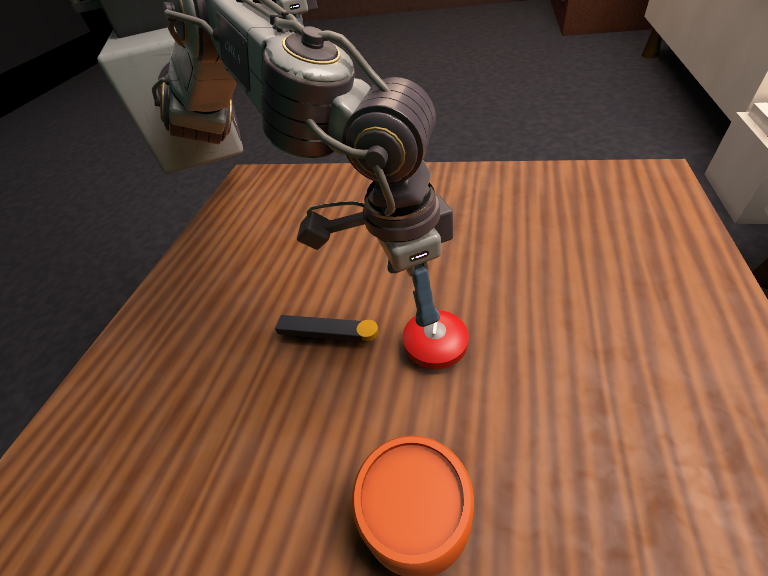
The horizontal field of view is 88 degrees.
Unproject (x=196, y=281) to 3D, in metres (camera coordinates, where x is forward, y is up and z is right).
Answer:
(0.674, 0.011, -0.316)

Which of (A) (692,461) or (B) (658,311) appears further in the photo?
(B) (658,311)

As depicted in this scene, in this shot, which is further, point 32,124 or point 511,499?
point 32,124

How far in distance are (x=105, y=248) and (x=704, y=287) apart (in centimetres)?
248.2

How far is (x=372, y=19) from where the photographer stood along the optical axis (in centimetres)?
453.3

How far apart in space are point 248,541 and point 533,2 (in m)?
5.300

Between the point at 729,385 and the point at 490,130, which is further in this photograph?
the point at 490,130

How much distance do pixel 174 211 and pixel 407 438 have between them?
2321mm

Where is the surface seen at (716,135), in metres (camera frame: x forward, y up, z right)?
(2.130, 0.813, 1.773)

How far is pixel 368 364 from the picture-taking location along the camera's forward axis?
20.50 inches

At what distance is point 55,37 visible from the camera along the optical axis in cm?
553.8

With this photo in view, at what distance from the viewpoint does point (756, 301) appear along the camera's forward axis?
51.3 cm

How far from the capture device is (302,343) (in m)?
0.557

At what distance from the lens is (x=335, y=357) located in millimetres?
534

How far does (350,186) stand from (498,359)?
480 millimetres

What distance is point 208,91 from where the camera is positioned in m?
0.520

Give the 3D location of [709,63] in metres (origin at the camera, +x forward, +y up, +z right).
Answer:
(2.002, 1.125, 1.631)

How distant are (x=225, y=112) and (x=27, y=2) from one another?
23.651 feet

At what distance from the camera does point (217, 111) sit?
592mm

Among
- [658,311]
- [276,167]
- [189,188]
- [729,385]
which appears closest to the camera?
[729,385]

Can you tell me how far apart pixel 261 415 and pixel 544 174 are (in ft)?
2.124

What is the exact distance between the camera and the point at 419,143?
0.284m

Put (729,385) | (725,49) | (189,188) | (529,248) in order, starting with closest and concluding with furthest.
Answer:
(729,385) → (529,248) → (725,49) → (189,188)
